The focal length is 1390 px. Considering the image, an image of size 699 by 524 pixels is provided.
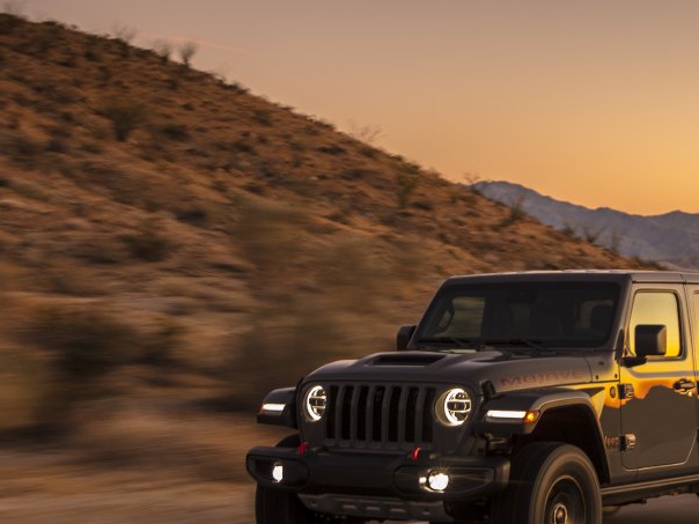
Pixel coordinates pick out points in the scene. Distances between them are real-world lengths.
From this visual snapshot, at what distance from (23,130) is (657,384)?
105ft

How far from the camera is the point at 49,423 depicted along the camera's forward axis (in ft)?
50.4

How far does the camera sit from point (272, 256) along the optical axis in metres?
22.7

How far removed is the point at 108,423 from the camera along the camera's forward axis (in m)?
15.1

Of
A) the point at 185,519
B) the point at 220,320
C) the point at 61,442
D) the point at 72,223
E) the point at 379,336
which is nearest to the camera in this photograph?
the point at 185,519

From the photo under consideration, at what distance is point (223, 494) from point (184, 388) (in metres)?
4.87

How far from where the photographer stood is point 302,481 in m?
8.04

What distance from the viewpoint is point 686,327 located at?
30.8ft

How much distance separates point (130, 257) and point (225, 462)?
13244 millimetres

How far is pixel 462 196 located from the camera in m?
51.8

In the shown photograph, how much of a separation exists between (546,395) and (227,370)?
988 cm

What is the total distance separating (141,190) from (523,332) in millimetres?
26346

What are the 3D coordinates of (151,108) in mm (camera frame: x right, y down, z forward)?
(-6641, -5181, 48421)

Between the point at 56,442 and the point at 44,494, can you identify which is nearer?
the point at 44,494

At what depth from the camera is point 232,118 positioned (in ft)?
171

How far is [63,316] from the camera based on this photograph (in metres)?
18.0

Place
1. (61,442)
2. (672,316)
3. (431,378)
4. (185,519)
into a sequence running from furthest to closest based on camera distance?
1. (61,442)
2. (185,519)
3. (672,316)
4. (431,378)

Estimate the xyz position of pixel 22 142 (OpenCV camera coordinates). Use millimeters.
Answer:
(-8165, -2971, 36360)

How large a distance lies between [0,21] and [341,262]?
36.8 meters

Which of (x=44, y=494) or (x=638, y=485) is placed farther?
(x=44, y=494)

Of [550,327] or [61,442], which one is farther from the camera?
[61,442]

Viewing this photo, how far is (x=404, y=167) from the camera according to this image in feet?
176

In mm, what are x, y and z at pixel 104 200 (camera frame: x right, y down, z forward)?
(-5493, -1366, 32414)
